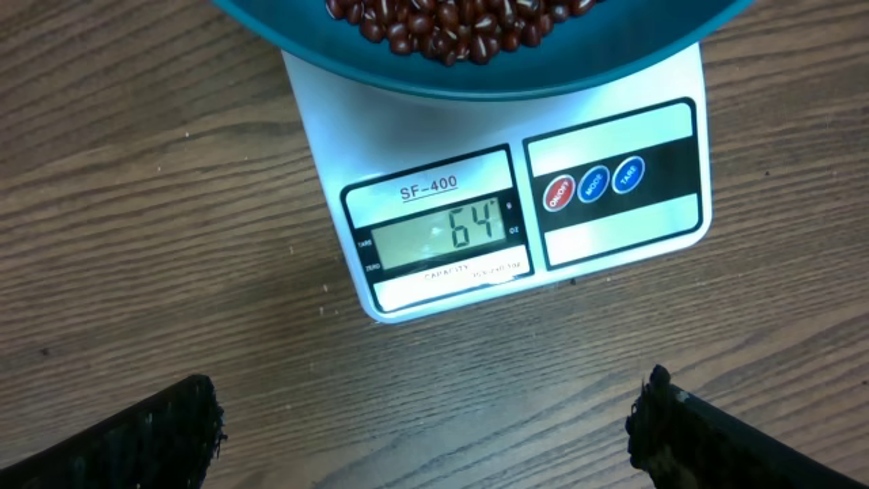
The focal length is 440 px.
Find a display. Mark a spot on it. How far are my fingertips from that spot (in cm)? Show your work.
Where the fingertips would meet: pixel (432, 401), depth ~ 9.5 cm
Display: pixel (459, 228), depth ~ 18.0 cm
Forward = object depth - fingertip depth = 18.0 - 9.5 = 8.5 cm
Right of the fingertips ~ 1.0 cm
Down from the fingertips ~ -4.1 cm
Total distance = sqrt(forward**2 + right**2 + down**2) = sqrt(8.5**2 + 1.0**2 + (-4.1)**2) = 9.5 cm
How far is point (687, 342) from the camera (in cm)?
21.1
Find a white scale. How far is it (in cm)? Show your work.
Position in the image: (498, 197)
Edges: (323, 188), (709, 180)
Span in the image = sqrt((709 - 323)**2 + (188 - 180)**2) = 386 px
Real span ~ 15.6 cm
Distance from the camera = focal length * real span / span in the image = 440 * 15.6 / 386 = 17.8 cm
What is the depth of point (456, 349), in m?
0.21
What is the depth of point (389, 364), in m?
0.21
